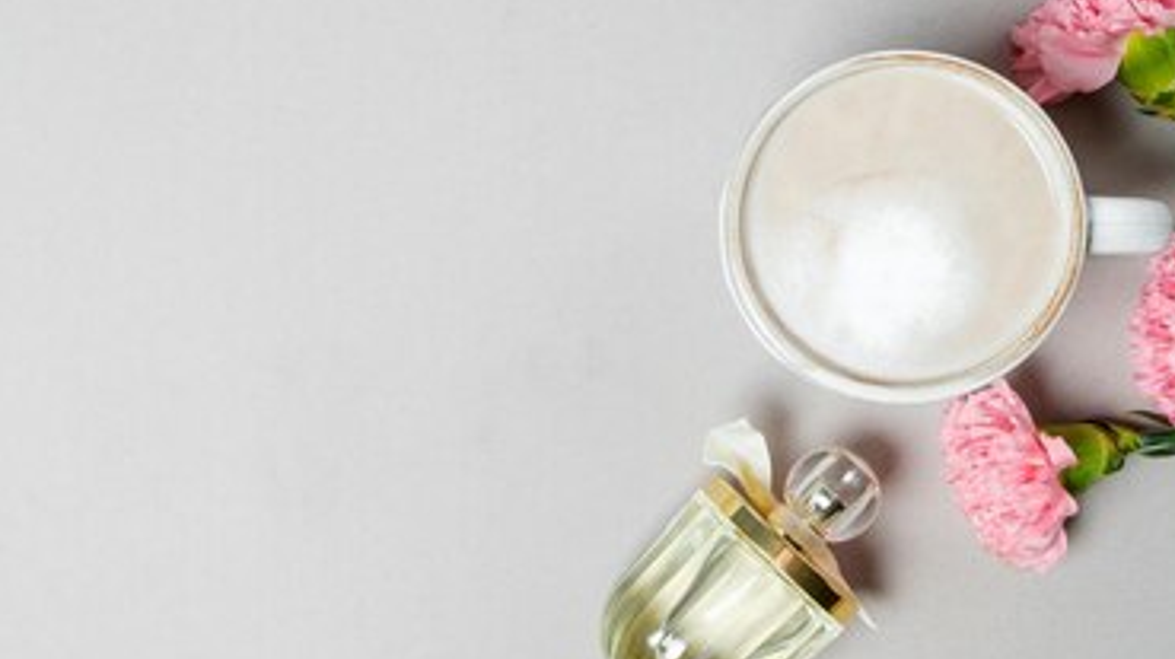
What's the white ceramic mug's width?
The white ceramic mug: about 10.6 centimetres.
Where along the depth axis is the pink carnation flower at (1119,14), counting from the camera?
Approximately 69.9 centimetres.
